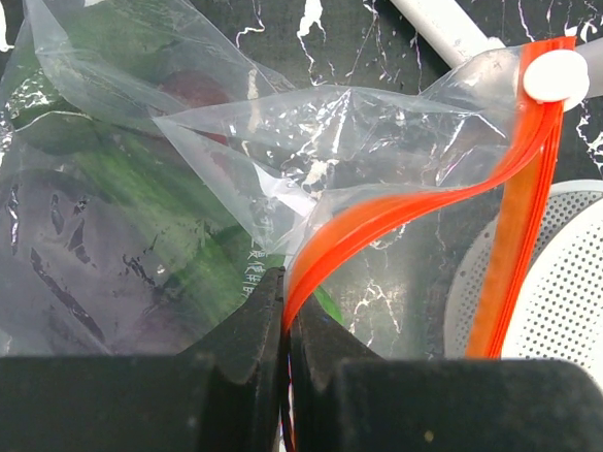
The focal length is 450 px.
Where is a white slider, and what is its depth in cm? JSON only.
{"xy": [557, 76], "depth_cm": 12.4}
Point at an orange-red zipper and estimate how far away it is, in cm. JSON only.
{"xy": [399, 213], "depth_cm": 12.3}
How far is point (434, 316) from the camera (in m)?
0.297
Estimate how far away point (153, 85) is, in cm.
25.8
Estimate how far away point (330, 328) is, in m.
0.093
